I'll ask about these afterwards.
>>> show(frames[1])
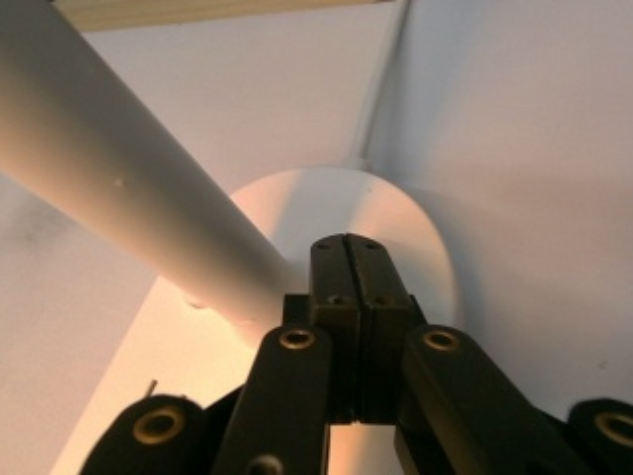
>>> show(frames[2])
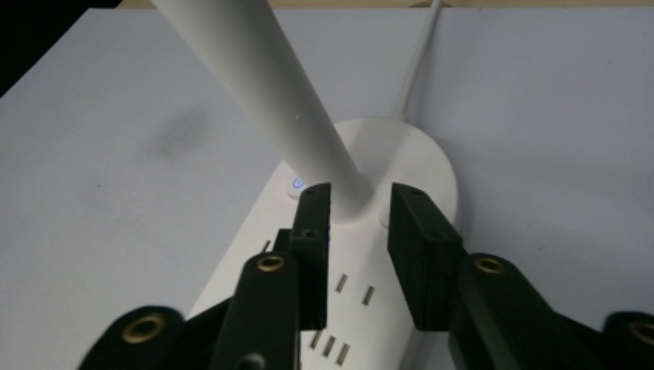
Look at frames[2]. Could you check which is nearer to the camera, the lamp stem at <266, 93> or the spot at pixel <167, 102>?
The lamp stem at <266, 93>

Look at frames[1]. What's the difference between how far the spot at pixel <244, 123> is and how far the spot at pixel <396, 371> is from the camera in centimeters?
13.9 centimeters

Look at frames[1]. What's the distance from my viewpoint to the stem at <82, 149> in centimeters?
5.8 centimeters

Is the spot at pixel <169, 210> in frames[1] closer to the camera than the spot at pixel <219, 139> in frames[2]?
Yes

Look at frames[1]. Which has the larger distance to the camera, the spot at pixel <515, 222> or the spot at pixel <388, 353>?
The spot at pixel <515, 222>

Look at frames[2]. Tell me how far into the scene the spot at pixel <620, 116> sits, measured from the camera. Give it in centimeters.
15.8 centimeters

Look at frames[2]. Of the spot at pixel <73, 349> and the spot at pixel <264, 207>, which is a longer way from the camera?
The spot at pixel <73, 349>

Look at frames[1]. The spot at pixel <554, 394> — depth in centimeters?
11.4 centimeters

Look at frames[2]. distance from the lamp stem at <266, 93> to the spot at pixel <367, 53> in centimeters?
17.5 centimeters

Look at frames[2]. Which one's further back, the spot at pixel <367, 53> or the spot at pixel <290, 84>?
The spot at pixel <367, 53>

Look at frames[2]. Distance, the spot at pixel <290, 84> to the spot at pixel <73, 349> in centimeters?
23.6 centimeters

